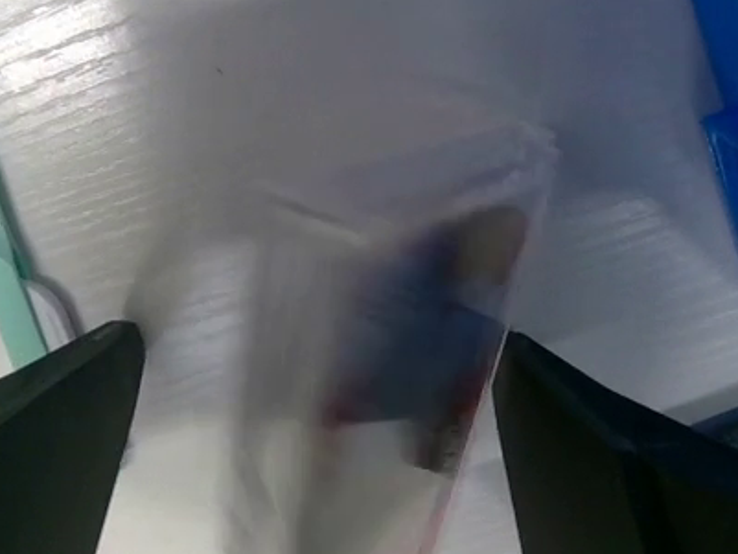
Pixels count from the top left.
(1) Say whether pixel column 127, row 385 sits closer to the lens than pixel column 166, row 470 does. Yes or no?
Solution: yes
(2) Distance to pixel column 67, row 330 exceeds distance to pixel column 6, row 43 by how much?
Solution: 28 millimetres
(3) For this photo, is pixel column 729, row 374 or pixel column 52, row 70 closer to the camera?
Solution: pixel column 52, row 70
(4) Please report the distance between the lens and pixel column 258, row 529.
Solution: 179 millimetres
